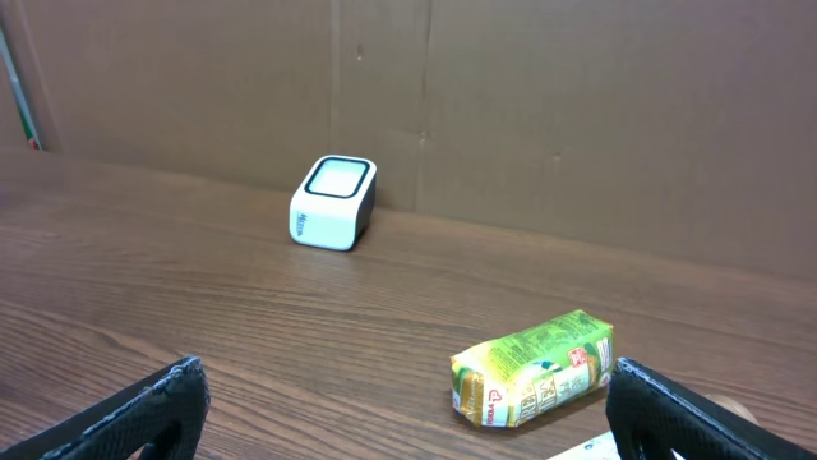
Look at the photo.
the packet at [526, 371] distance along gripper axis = 15.6 centimeters
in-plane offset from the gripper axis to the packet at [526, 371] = 8.6 centimeters right and 14.5 centimeters down
